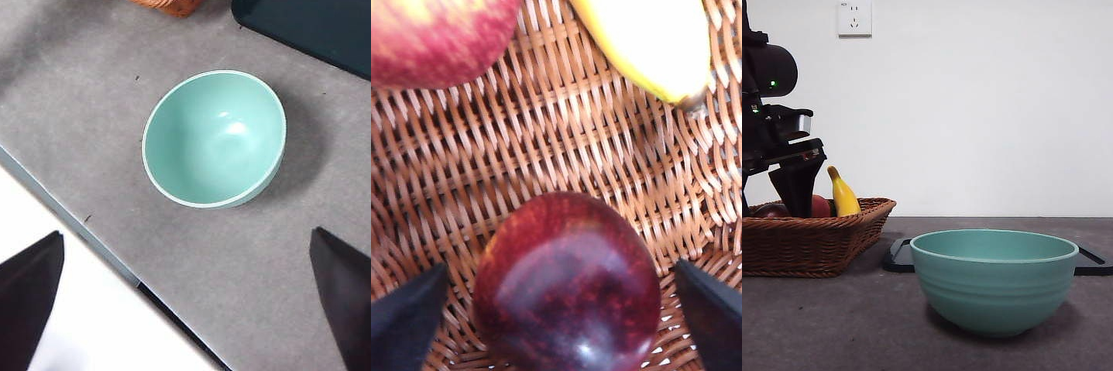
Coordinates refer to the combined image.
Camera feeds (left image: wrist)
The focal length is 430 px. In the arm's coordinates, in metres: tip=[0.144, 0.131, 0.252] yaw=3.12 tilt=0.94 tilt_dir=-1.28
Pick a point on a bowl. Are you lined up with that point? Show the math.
Bowl: pixel (215, 137)
Spot straight below the gripper: (312, 328)
Gap right in the image ≈ -0.064 m
Gap up in the image ≈ 0.163 m
Image right, in the arm's axes = (cos(yaw), sin(yaw)) = (cos(3.12), sin(3.12)) = (-1.000, 0.022)
Image up, in the arm's axes = (-sin(yaw), cos(yaw)) = (-0.022, -1.000)
Move = gap right · image right + gap up · image up = -0.064 · (-1.000, 0.022) + 0.163 · (-0.022, -1.000) = (0.060, -0.164) m
New position = tip + move = (0.144, 0.131) + (0.060, -0.164) = (0.204, -0.033) m
Distance to move = √(0.060² + (-0.164)²) = 0.175 m
Lined up (within 0.02 m)? 0.175 ≥ 0.02, so no
